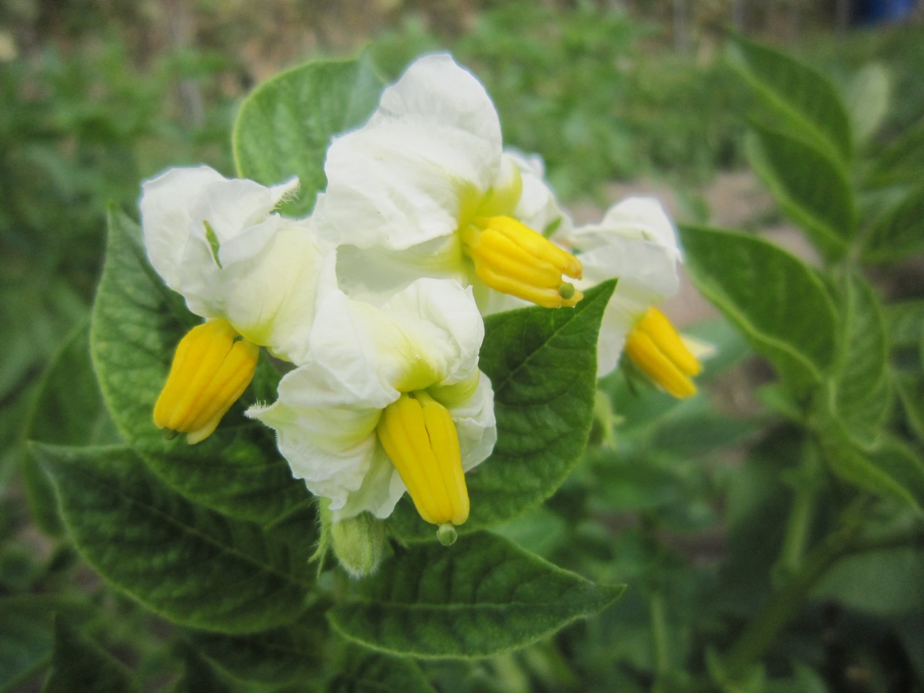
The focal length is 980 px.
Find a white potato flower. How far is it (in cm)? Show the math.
Location: (226, 286)
Edge pixels: (207, 435), (229, 180)
Size in the image = √((229 − 207)² + (435 − 180)²) = 256 px
True size ≈ 1.5 cm
Depth = focal length × true size ÷ size in the image = 980 × 1.5 ÷ 256 = 5.7 cm
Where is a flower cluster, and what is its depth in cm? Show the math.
Location: (395, 295)
Edge pixels: (182, 341), (672, 235)
Size in the image = √((672 − 182)² + (341 − 235)²) = 501 px
True size ≈ 2.9 cm
Depth = focal length × true size ÷ size in the image = 980 × 2.9 ÷ 501 = 5.7 cm
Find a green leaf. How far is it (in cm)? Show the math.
Location: (143, 373)
Edge pixels: (110, 215), (257, 520)
Size in the image = √((257 − 110)² + (520 − 215)²) = 339 px
True size ≈ 2.2 cm
Depth = focal length × true size ÷ size in the image = 980 × 2.2 ÷ 339 = 6.4 cm
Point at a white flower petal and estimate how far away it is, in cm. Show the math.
Location: (412, 161)
Edge pixels: (338, 243), (479, 84)
Size in the image = √((479 − 338)² + (243 − 84)²) = 213 px
True size ≈ 1.3 cm
Depth = focal length × true size ÷ size in the image = 980 × 1.3 ÷ 213 = 6.0 cm
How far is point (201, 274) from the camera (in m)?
0.055
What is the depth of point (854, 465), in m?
0.080
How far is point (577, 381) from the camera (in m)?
0.057
